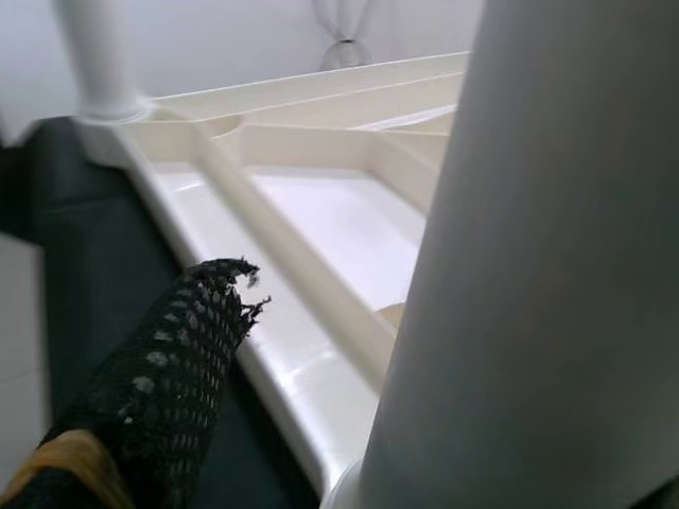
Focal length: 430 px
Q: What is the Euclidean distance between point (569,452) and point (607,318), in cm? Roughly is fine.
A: 2
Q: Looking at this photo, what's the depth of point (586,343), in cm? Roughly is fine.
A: 5
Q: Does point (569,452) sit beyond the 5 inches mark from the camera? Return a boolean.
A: false
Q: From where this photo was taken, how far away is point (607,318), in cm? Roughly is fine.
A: 5
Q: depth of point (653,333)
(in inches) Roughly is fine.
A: 2
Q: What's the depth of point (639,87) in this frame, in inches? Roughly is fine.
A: 2
